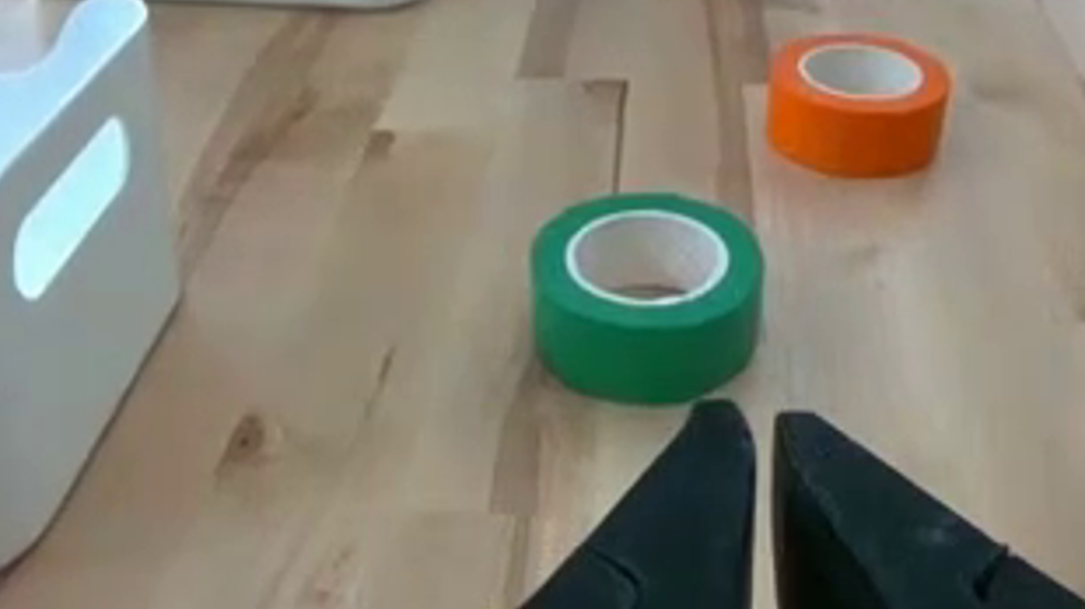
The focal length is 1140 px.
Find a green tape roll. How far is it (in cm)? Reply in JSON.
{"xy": [642, 260], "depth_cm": 31.7}
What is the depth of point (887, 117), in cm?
37.1
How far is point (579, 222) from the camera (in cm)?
30.7
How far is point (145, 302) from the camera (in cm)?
28.8
